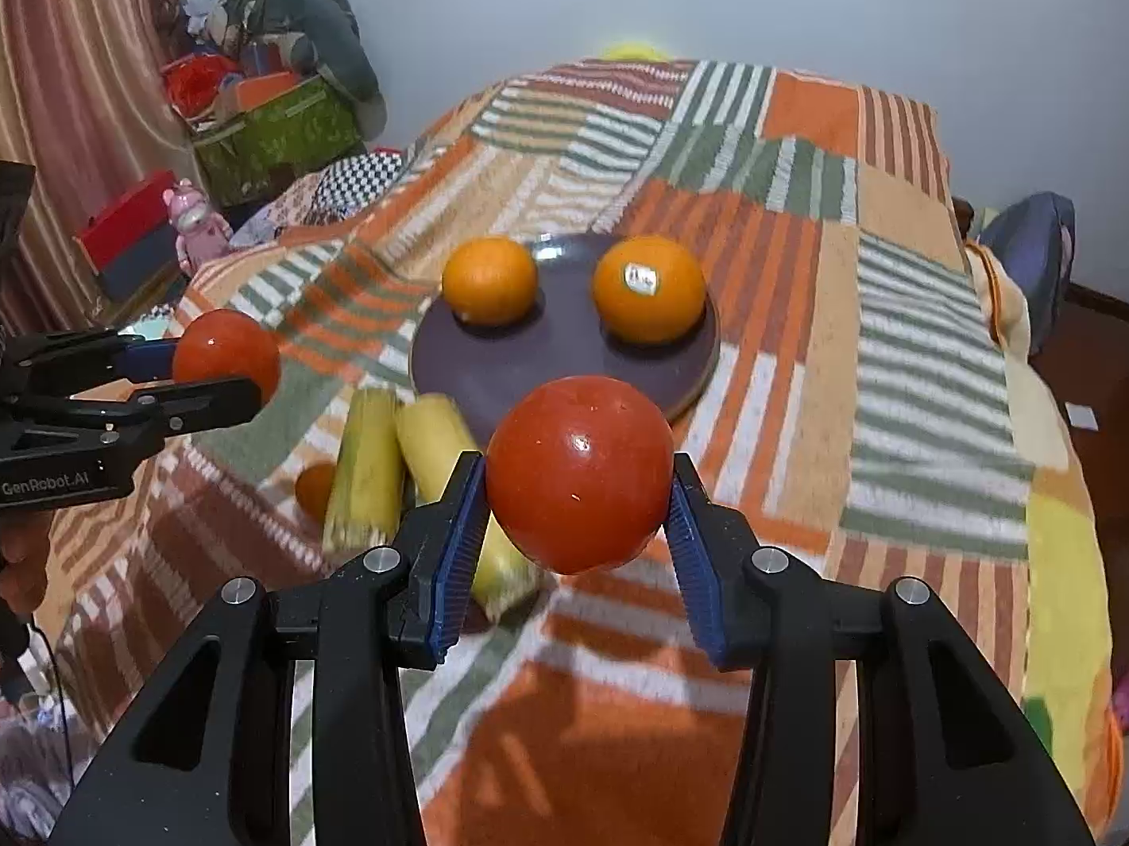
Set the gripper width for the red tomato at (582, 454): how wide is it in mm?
40
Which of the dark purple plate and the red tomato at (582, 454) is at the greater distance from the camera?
dark purple plate
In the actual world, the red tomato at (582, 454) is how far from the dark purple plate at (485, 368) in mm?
219
